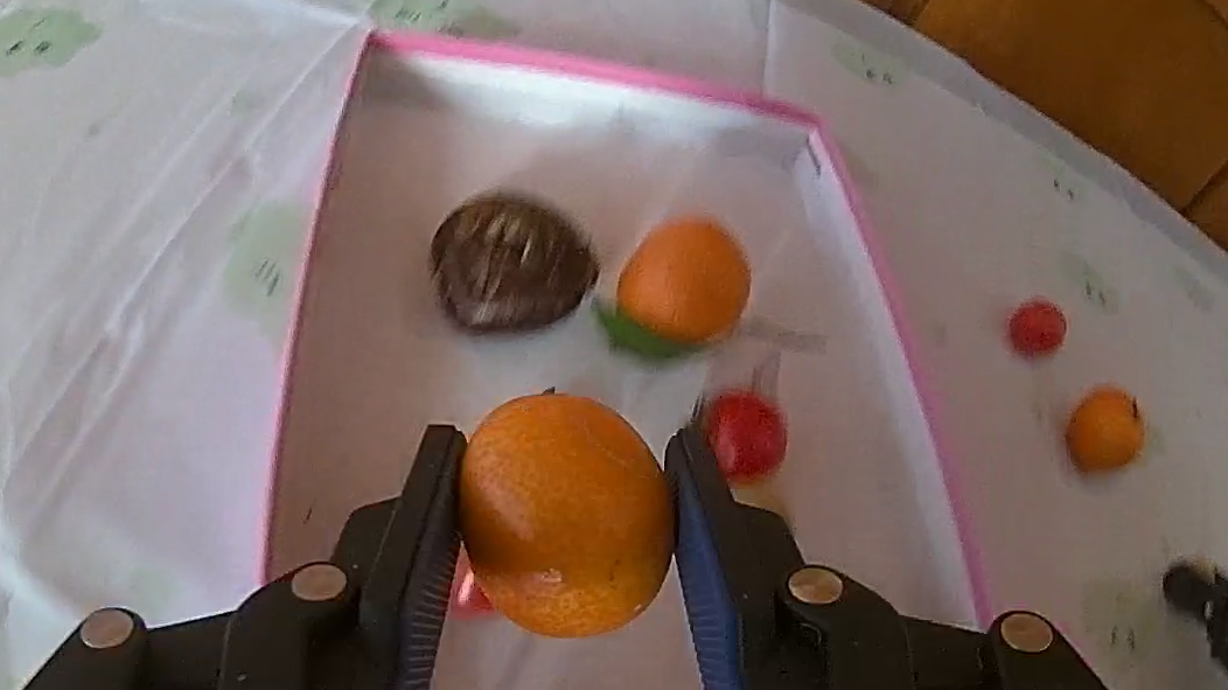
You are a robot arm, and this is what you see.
### Width across the dark brown fruit at x=513, y=263, please. [cm]
4.7

### Estimate depth: the dark brown fruit at x=513, y=263. [cm]
20.0

### Tell me the distance between the camera and the green leaf. [cm]
20.9

### what depth is the small red fruit at x=748, y=431 at
[cm]
19.0

